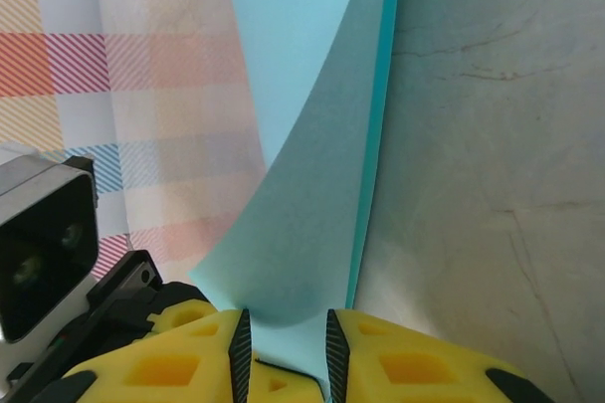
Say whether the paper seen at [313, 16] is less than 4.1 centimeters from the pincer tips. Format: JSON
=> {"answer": false}
